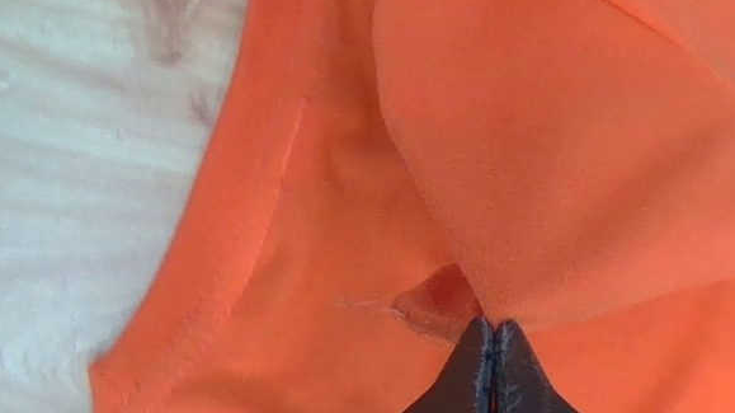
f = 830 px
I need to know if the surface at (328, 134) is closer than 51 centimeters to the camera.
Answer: Yes
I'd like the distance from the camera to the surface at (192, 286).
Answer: Along the camera's viewing axis, the surface at (192, 286) is 27.9 centimeters out.
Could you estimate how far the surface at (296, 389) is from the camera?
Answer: The camera sees the surface at (296, 389) at a depth of 28.5 centimeters.
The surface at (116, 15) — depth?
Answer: By my estimate, the surface at (116, 15) is 28.0 centimeters from the camera.
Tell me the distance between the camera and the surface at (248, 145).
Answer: By my estimate, the surface at (248, 145) is 28.2 centimeters from the camera.
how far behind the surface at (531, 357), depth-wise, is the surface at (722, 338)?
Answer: The offset in depth of the surface at (722, 338) relative to the surface at (531, 357) is 19.5 centimeters.
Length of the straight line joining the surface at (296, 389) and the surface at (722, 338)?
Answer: The surface at (722, 338) lies at a distance from the surface at (296, 389) of about 17.2 centimeters.
